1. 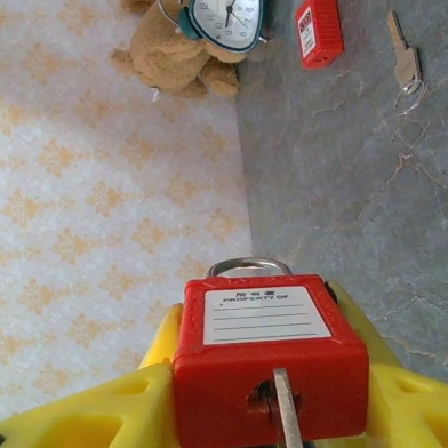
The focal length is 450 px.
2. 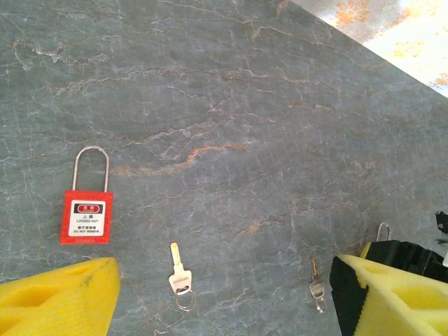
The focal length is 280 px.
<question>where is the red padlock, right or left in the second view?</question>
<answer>left</answer>
